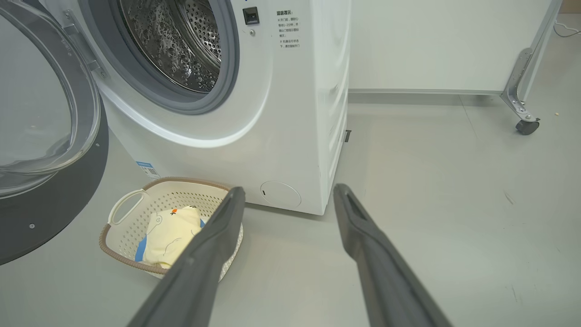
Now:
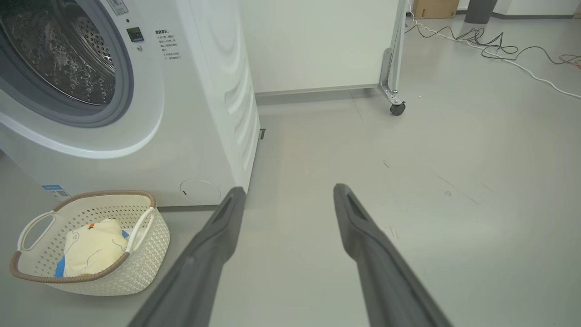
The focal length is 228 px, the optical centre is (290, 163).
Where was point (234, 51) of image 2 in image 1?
[342, 41]
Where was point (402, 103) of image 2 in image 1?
[535, 120]
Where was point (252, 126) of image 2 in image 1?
[341, 127]
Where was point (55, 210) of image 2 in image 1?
[144, 188]
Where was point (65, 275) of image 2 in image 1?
[144, 257]
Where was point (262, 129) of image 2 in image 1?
[347, 130]
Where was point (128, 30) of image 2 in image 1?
[244, 10]
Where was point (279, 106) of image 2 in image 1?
[368, 106]
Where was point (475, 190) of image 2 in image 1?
out of view
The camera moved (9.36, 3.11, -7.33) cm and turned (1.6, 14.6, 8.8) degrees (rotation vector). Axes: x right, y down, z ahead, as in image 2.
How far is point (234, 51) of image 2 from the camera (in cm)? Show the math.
In image 1: (342, 41)
Lens distortion: small
Corrected for the turn = (342, 41) rotated by (-1.6, -14.6, -8.8) degrees = (265, 49)
Shift in x = 265 - 234 = 31 px
Pixels from centre = 265 - 290 = -25 px
Depth = (focal length · move right - pixels from centre · move ahead) / shift = (228 · 9.36 - (-25) · (-7.33)) / 31 = (2134.08 - 183.25) / 31 = 1950.83 / 31 = 62.9 cm
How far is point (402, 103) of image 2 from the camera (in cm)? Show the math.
In image 1: (535, 120)
Lens distortion: too large to triangulate
Estimated depth ≈ 94.5 cm
